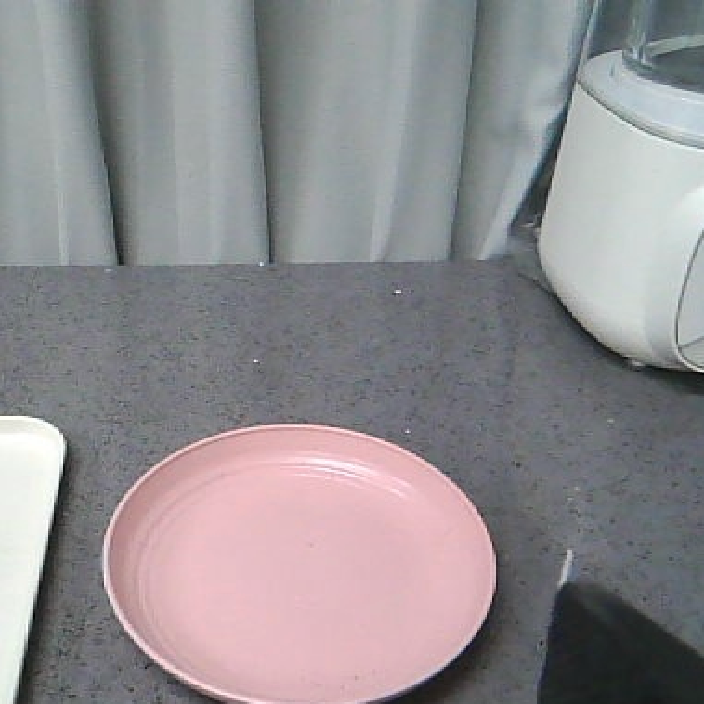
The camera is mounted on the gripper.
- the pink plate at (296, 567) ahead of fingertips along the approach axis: 12.9 inches
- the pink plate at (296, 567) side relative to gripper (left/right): right
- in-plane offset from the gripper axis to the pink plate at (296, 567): right: 0.8 inches; down: 7.1 inches
